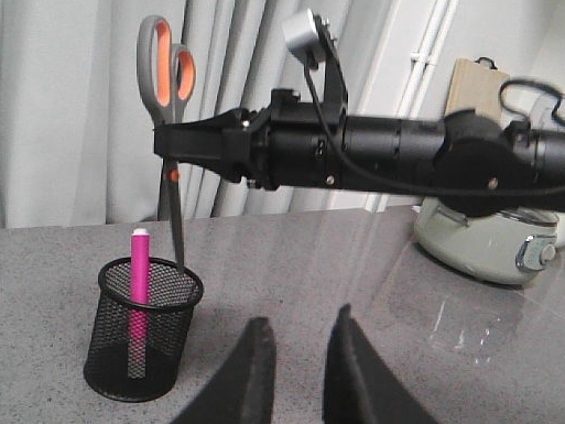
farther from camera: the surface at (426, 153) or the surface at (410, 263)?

the surface at (410, 263)

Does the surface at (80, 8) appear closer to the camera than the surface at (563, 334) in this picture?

yes

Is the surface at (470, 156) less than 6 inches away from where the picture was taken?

no

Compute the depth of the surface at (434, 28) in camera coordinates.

42.4 inches

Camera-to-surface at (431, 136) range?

13.8 inches

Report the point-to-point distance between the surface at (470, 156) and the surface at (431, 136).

1.2 inches

